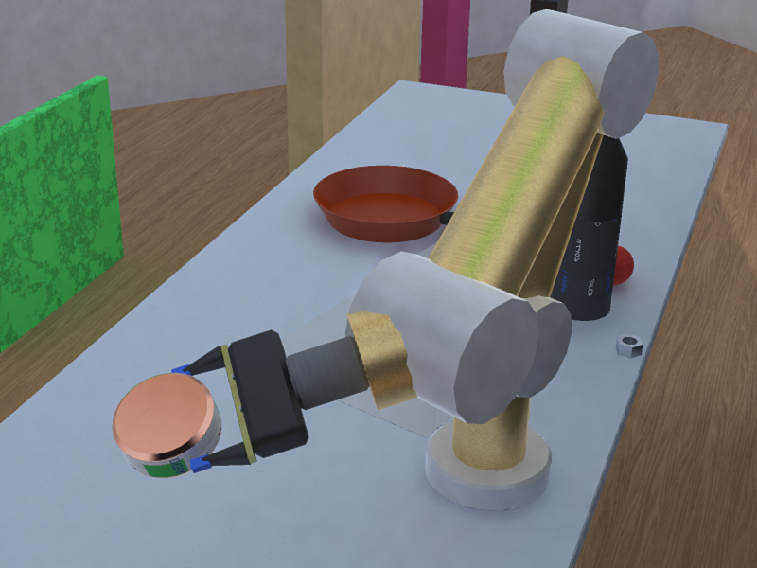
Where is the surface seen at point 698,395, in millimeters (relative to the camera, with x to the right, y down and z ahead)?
(742, 258, 2821)

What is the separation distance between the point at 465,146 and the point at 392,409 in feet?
3.012

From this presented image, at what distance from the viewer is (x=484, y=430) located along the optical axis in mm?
1331

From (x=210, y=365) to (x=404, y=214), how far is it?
1.037 meters

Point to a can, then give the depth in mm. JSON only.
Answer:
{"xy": [167, 424], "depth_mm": 980}

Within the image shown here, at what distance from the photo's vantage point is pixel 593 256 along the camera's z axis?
66.20 inches

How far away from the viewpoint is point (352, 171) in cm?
209.9

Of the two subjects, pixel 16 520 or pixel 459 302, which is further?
pixel 16 520

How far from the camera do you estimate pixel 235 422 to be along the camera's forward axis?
4.896 ft

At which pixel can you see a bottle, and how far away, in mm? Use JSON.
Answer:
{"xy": [594, 238], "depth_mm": 1669}

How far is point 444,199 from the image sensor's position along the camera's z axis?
2047 mm

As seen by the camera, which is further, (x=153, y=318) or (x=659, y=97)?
(x=659, y=97)

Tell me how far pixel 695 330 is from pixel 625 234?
1186 millimetres

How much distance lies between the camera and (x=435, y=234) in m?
1.977

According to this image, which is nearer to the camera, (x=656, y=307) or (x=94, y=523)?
(x=94, y=523)

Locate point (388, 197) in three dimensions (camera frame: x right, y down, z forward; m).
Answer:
(0.017, -0.149, 2.095)

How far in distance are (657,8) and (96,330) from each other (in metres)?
3.394

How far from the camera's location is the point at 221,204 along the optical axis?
3735mm

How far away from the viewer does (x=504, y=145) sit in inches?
44.64
